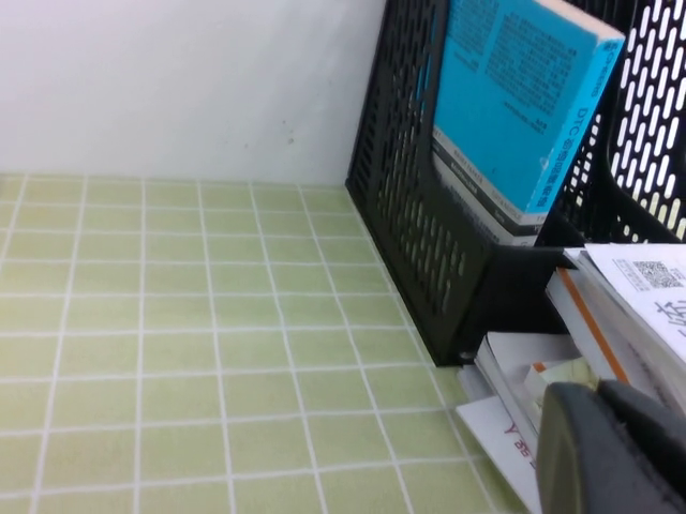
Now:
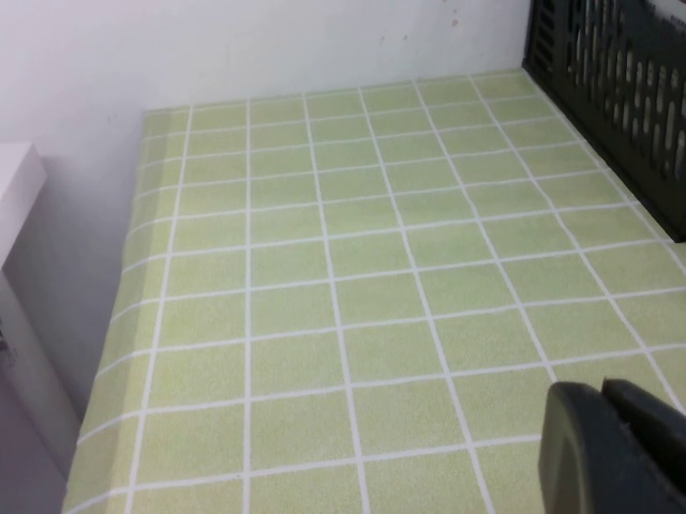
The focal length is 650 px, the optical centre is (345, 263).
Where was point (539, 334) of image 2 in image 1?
[315, 442]
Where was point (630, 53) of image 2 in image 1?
[421, 204]
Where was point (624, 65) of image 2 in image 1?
[416, 212]
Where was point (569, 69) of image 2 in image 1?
[379, 201]
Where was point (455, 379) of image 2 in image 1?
[235, 481]
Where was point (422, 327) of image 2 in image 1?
[216, 428]
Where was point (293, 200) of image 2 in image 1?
[115, 289]
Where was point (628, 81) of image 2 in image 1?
[418, 227]
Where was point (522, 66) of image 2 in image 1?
[345, 185]
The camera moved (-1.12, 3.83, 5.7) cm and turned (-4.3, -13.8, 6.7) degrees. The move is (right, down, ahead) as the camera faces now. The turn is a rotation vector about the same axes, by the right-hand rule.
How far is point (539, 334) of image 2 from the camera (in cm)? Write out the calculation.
Same point in image 1: (315, 442)
Lens distortion: small
Corrected for the turn = (315, 442) rotated by (4.3, 13.8, -6.7) degrees = (491, 387)
Shift in y = 387 - 334 = 53 px
Pixels from centre = 387 - 263 = 124 px
Depth = (focal length * move down - pixels from centre * move ahead) / shift = (650 * 3.83 - 124 * 5.7) / 53 = (2489.5 - 706.8) / 53 = 1782.7 / 53 = 33.6 cm
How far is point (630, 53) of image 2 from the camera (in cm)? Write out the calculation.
Same point in image 1: (421, 204)
Lens distortion: small
Corrected for the turn = (421, 204) rotated by (4.3, 13.8, -6.7) degrees = (578, 131)
Shift in y = 131 - 53 = 78 px
Pixels from centre = 131 - 263 = -132 px
Depth = (focal length * move down - pixels from centre * move ahead) / shift = (650 * 3.83 - (-132) * 5.7) / 78 = (2489.5 - (-752.4)) / 78 = 3241.9 / 78 = 41.6 cm
